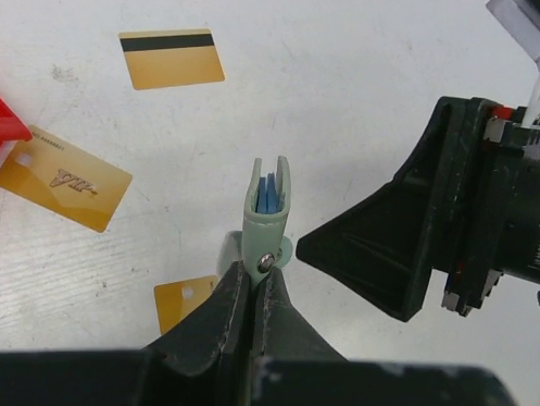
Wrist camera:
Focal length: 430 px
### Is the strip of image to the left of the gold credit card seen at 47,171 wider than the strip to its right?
No.

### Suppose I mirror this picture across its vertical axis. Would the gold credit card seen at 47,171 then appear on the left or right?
Right.

